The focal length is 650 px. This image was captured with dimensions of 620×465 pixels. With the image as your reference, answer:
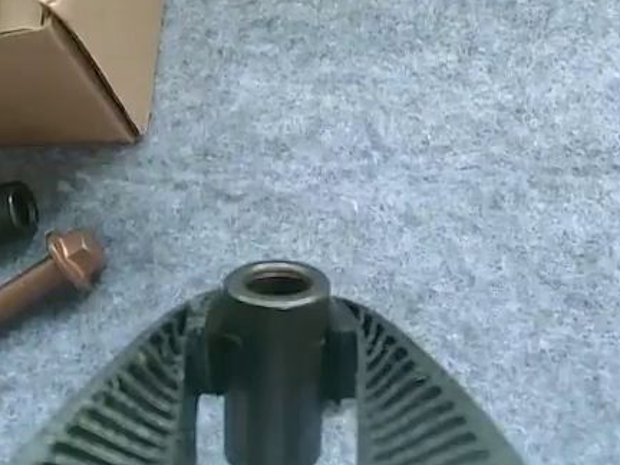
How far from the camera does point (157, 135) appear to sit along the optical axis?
23.0cm

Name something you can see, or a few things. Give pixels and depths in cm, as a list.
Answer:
- sleeve (267,399): 11.0 cm

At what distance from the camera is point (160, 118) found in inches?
9.13

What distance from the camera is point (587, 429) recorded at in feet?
0.591

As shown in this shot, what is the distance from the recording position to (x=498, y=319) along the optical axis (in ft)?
0.636

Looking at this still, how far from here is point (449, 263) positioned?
0.202 metres

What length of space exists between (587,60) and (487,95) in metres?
0.037

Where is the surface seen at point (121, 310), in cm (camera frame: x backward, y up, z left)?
(-21.0, -2.4, 5.9)

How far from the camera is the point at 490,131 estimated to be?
8.47 inches

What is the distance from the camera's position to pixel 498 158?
211 mm

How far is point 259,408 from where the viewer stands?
0.111 m

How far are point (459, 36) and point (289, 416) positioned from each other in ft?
0.545

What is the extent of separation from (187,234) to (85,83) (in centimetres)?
6.0

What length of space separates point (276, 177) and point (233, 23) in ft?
0.222

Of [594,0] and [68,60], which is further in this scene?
[594,0]

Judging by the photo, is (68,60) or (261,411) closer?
(261,411)

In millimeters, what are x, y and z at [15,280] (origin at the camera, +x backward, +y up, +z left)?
(-200, -14, 87)

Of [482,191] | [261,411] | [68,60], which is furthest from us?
[482,191]
